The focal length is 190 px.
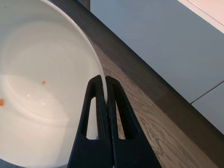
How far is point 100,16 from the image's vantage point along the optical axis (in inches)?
32.29

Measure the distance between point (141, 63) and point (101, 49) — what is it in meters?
0.21

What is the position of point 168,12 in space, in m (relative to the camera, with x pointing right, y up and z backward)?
(0.152, 0.196, -0.532)

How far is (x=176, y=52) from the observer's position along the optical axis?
60.3cm

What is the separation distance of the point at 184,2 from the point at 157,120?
45.8 cm

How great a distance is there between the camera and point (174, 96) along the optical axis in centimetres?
83.7

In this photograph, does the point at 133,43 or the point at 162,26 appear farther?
the point at 133,43

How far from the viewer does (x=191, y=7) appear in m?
0.48

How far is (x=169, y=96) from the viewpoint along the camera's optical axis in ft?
2.73

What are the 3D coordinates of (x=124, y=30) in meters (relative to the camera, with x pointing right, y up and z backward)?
(0.047, 0.211, -0.748)

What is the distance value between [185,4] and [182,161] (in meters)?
0.55

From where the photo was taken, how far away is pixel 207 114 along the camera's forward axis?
679 millimetres

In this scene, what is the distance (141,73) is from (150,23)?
0.964 ft

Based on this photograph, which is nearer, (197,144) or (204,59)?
(204,59)

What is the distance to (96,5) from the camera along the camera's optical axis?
79.2cm

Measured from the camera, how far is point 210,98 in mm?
615

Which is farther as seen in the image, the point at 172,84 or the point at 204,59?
the point at 172,84

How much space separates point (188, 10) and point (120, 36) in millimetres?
349

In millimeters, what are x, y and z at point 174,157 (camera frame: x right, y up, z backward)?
(234, -281, -730)

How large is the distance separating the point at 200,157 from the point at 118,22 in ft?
2.00

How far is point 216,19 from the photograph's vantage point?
468mm

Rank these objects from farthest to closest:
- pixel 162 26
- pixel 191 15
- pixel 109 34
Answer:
pixel 109 34 → pixel 162 26 → pixel 191 15

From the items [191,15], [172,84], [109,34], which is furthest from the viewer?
[109,34]
